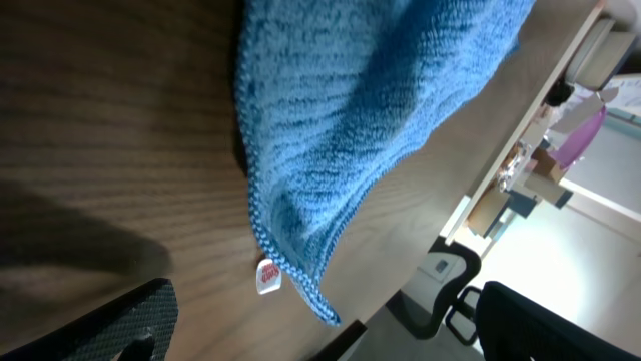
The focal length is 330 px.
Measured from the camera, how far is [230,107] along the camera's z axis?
3.43 inches

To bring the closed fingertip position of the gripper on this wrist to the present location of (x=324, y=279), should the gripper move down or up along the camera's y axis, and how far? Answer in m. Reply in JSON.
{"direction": "down", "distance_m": 0.040}

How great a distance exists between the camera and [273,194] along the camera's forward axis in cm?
11.4

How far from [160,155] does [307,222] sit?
69 mm

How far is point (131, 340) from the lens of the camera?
0.076 metres

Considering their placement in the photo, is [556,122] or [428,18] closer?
[428,18]

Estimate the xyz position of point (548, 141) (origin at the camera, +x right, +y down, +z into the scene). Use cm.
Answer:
(90.7, -15.8, 129.7)

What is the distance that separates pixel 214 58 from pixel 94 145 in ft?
0.104

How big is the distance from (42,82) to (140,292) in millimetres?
52

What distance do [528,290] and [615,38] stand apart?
246.6 cm

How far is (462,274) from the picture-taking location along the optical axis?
1.706 meters

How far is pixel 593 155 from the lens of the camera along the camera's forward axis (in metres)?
2.672

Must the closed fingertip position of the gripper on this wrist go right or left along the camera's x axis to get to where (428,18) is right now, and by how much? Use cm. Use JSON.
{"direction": "right", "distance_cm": 3.7}

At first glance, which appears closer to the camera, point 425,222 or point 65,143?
point 65,143

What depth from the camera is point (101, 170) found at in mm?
69

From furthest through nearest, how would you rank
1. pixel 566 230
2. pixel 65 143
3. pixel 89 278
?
pixel 566 230 > pixel 89 278 > pixel 65 143

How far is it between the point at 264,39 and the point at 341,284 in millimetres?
256

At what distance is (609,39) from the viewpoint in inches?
35.27

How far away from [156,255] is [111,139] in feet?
0.138

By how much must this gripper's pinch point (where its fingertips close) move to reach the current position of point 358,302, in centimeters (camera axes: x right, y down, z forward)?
(4.8, 12.7, 33.7)

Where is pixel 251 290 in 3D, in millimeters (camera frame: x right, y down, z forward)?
(-35, 54, 161)

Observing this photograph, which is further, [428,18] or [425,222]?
[425,222]

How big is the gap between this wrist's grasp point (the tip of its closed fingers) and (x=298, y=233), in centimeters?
4.3

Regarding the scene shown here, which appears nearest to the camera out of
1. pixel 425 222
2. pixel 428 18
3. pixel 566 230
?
pixel 428 18

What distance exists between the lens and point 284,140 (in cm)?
10.7

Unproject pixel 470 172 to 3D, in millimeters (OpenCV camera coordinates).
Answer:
(276, -15, 608)

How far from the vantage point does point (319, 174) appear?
4.98 inches
